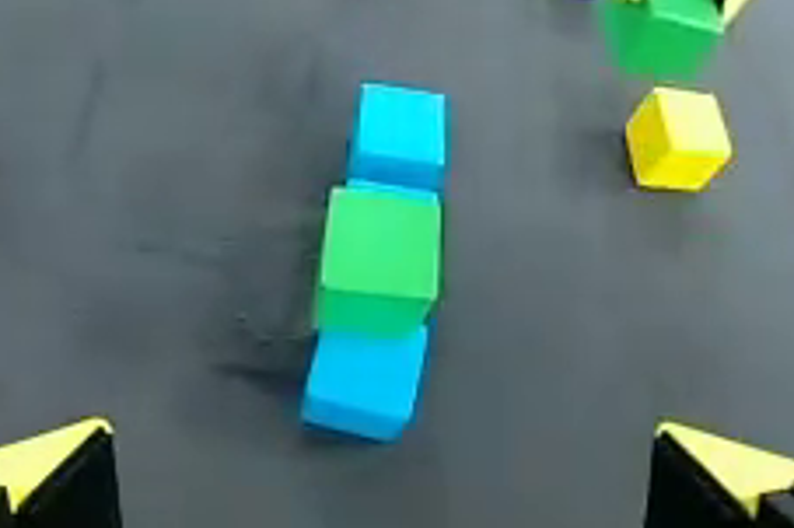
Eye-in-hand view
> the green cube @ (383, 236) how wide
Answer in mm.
30 mm
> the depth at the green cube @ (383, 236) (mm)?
194 mm
